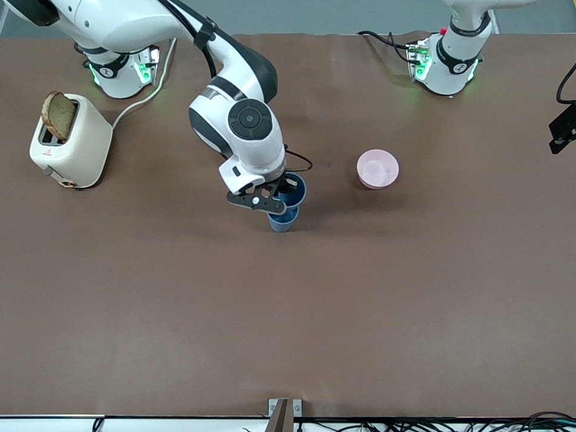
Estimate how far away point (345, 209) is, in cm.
114.5
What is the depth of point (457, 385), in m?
0.976
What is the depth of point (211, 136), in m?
0.665
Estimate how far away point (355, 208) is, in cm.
114.7
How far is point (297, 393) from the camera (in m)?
0.967
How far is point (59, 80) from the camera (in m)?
1.338
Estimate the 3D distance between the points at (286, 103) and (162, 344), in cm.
80.1
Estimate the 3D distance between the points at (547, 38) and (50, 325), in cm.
180.1
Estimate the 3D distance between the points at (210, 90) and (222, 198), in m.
0.532
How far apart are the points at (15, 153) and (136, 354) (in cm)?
75.1
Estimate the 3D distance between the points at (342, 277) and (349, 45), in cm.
80.8
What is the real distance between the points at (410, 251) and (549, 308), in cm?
37.6
